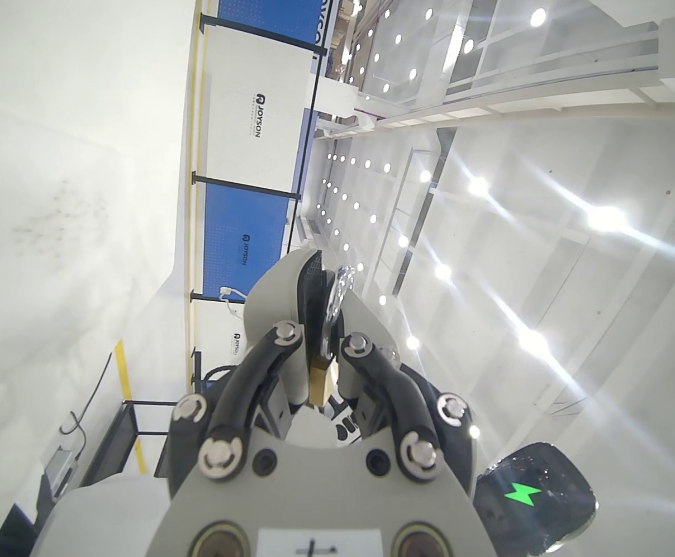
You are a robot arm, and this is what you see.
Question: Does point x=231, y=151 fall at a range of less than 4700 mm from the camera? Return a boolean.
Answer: true

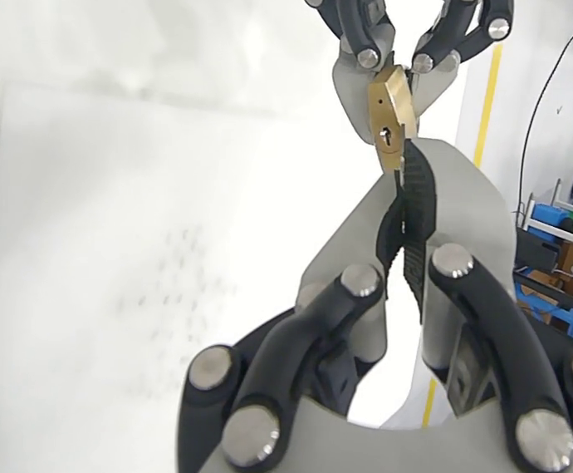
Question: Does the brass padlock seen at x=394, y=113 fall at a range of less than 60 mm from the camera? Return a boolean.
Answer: false

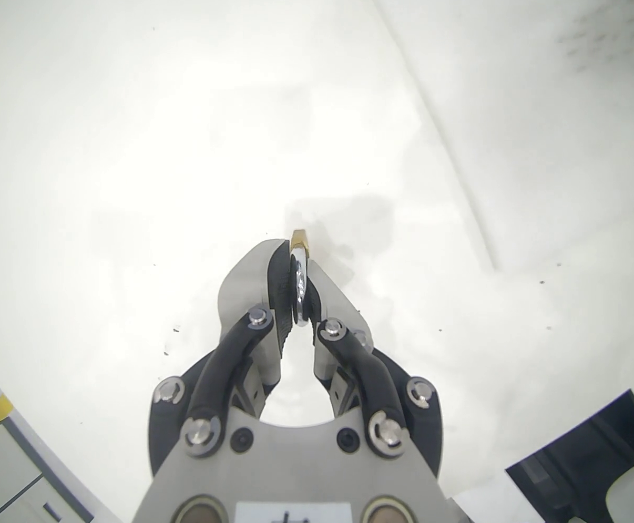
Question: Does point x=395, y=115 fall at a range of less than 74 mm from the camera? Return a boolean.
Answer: false

